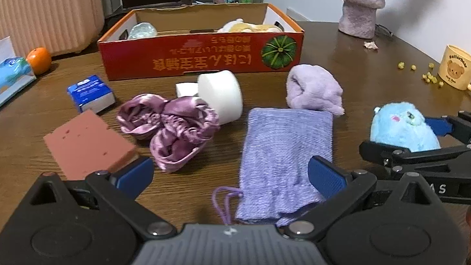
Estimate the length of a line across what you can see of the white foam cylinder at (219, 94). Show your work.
Actual span: about 5.5 cm
Opposite edges: (215, 73), (225, 123)
Span in the image = sqrt((225 - 215)^2 + (123 - 73)^2) = 51 px
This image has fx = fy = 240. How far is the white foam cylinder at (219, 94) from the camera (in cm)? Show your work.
Depth = focal length * actual span / span in the image = 240 * 5.5 / 51 = 25.9 cm
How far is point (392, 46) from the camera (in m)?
0.551
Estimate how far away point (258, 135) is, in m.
0.222
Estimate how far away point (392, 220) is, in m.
0.055
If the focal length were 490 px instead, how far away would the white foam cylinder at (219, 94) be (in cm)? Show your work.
Depth = focal length * actual span / span in the image = 490 * 5.5 / 51 = 52.8 cm
